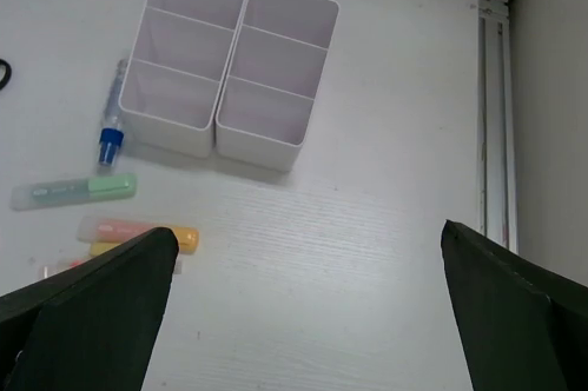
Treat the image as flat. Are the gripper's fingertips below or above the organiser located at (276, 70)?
Below.
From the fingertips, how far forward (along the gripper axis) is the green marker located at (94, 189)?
215 millimetres.
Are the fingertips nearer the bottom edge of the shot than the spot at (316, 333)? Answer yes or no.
No.
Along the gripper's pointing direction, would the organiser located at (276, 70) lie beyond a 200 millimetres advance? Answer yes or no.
Yes.
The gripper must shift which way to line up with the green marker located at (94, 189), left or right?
Left.
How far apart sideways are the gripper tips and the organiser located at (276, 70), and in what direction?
Left: 47 millimetres.
